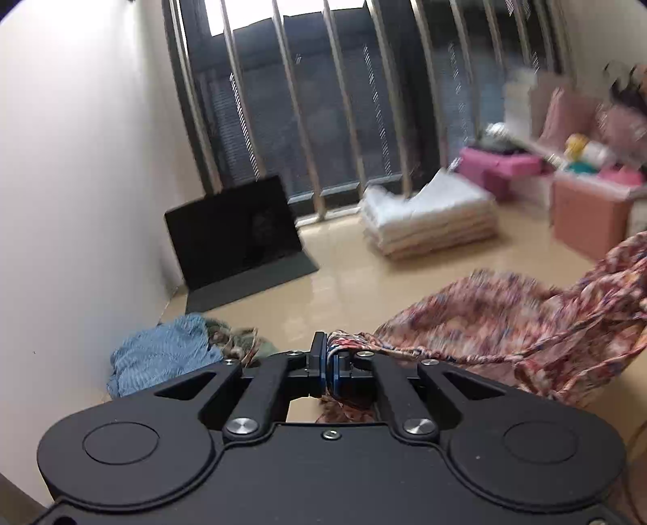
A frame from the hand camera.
Q1. The glossy beige tiled floor at pixel (x=364, y=275) from the crumpled blue garment at pixel (x=162, y=355), distance (centimetres)? Round it.
A1. 36

Q2. Depth of the glossy beige tiled floor at pixel (x=364, y=275) from the viewer (centimetres)? Round it.
A2. 54

Q3. What is the distance between the camera and the crumpled blue garment at pixel (x=162, y=355) (centimetres)? Round it.
A3. 34

Q4. If I drew a straight line from the surface at (x=516, y=394) to the surface at (x=247, y=395), how long would it be (centimetres)? Round it.
A4. 7

